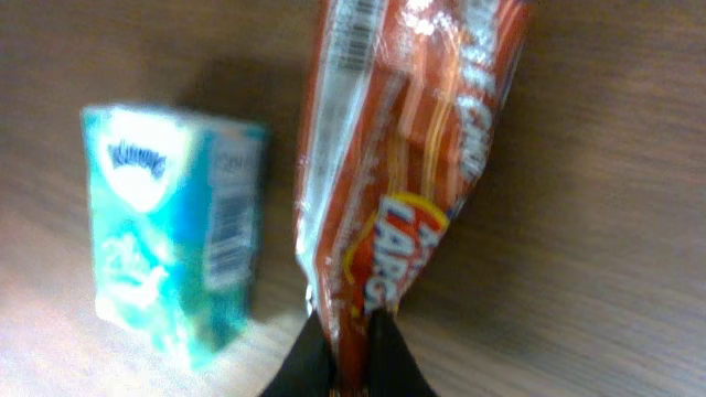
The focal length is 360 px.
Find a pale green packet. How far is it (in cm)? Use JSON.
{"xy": [174, 160], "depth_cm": 9.3}
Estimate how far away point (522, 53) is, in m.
0.080
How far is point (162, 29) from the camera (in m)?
0.132
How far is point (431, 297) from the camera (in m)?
0.099
